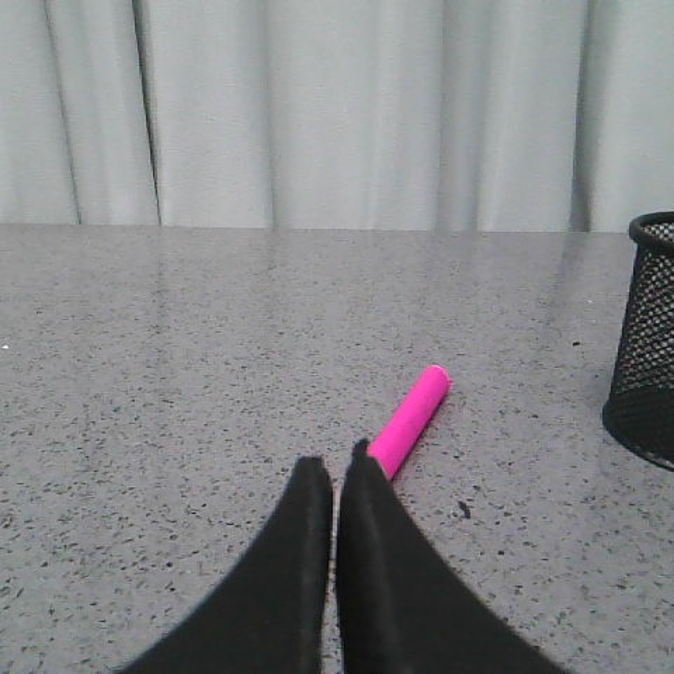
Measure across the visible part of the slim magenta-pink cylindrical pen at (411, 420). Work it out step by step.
Real size ≈ 1.6 cm
Edge pixels: (396, 409), (425, 430)
Size in pixels = √((425 − 396)² + (430 − 409)²) = 36 px
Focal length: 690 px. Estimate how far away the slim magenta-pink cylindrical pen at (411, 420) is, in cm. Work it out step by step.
Depth = focal length × real size ÷ size in pixels = 690 × 1.6 ÷ 36 = 30.7 cm
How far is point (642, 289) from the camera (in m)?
0.30
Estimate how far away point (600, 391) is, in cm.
36.8
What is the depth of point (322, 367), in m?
0.39
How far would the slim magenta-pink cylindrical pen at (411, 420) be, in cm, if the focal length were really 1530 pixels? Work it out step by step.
Depth = focal length × real size ÷ size in pixels = 1530 × 1.6 ÷ 36 = 68.0 cm
